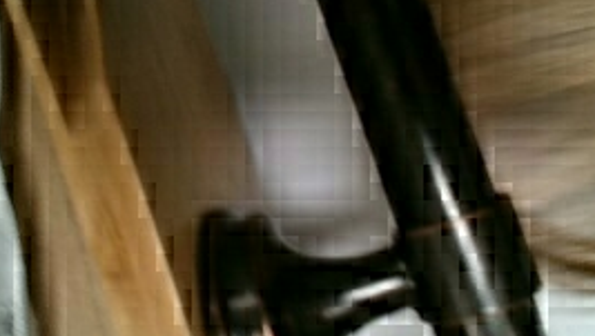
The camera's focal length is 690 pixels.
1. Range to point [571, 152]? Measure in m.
0.205 m.
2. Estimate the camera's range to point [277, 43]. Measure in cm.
22.8 cm.
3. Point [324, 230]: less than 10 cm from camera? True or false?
False.
